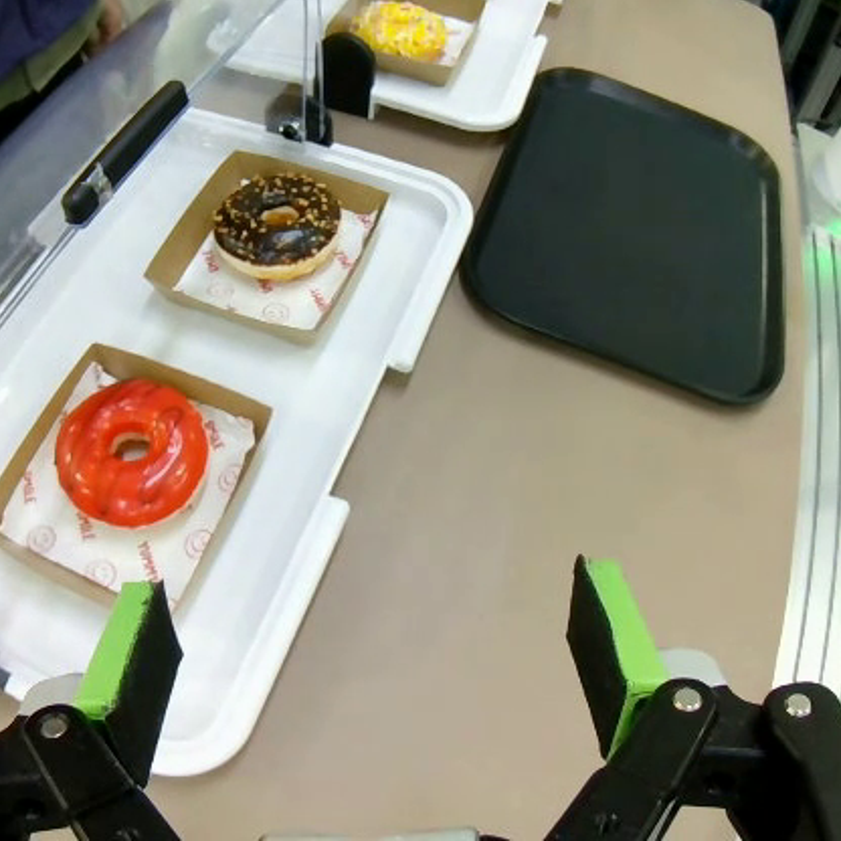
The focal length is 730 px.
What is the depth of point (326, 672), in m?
0.382
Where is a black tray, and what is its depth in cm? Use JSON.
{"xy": [623, 243], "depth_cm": 55.6}
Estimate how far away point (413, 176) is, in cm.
56.0
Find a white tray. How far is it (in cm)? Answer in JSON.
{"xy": [245, 603], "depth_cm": 39.6}
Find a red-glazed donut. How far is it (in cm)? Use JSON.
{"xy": [120, 492], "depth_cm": 39.9}
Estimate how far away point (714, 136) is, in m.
0.639
